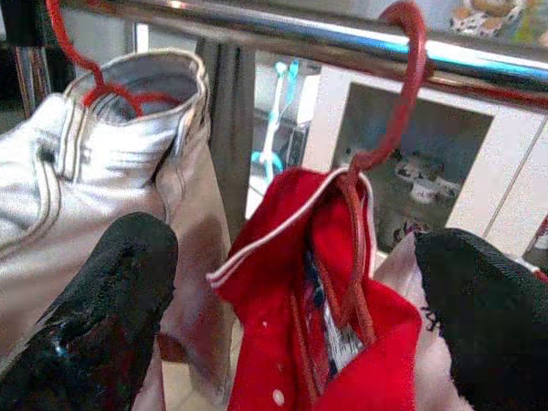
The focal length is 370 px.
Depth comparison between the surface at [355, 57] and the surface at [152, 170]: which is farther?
The surface at [152, 170] is the more distant one.
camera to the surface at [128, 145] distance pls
0.226 m, roughly.
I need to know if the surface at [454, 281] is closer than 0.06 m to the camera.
no
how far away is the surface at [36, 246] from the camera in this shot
That's 0.187 m.
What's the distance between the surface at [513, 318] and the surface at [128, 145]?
0.214 m
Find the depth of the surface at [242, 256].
Maybe 0.234 m.
